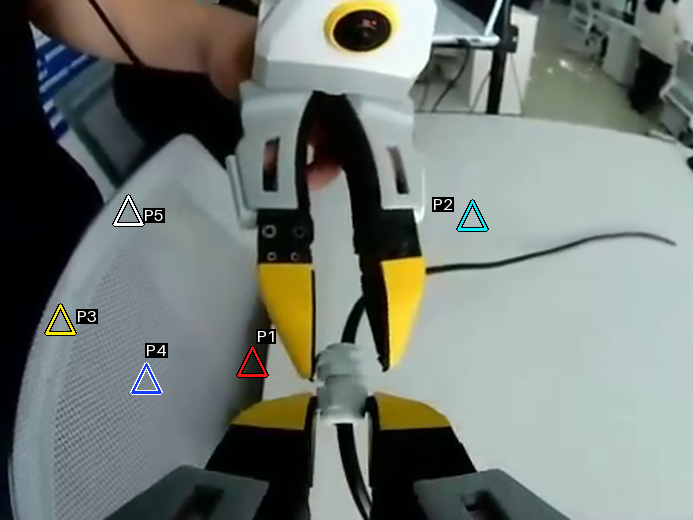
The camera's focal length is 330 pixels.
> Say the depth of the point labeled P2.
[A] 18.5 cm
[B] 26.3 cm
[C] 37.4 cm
C
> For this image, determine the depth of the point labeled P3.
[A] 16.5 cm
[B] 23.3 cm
A
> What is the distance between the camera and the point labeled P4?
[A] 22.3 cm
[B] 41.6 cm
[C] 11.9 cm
A
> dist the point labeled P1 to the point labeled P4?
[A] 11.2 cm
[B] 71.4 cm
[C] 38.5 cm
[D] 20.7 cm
A
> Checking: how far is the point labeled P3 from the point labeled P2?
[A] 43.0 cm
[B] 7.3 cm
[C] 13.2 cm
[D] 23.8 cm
A
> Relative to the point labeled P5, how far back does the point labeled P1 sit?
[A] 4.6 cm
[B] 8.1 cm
B
